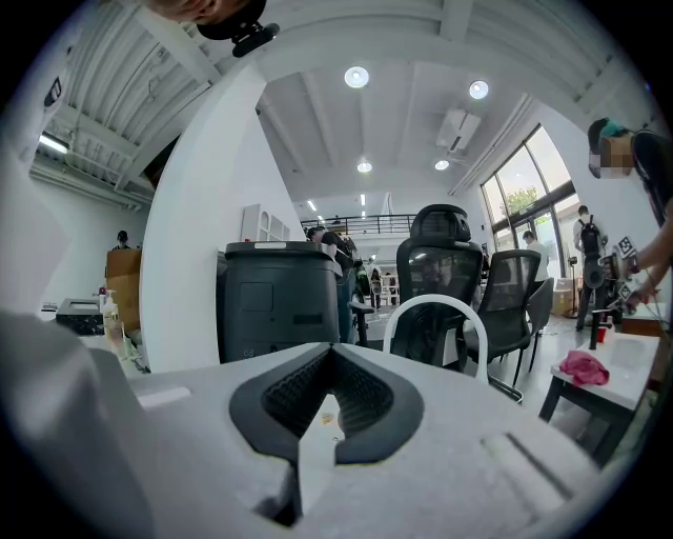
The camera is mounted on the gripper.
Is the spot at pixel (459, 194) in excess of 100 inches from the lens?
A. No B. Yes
B
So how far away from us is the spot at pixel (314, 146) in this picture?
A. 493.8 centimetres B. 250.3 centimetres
A
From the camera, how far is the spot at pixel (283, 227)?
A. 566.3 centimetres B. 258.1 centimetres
B
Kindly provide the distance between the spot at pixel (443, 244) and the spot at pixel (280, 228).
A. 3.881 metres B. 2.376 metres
B
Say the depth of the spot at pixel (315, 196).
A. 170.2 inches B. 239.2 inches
B
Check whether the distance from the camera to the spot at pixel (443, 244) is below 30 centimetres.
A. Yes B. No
B
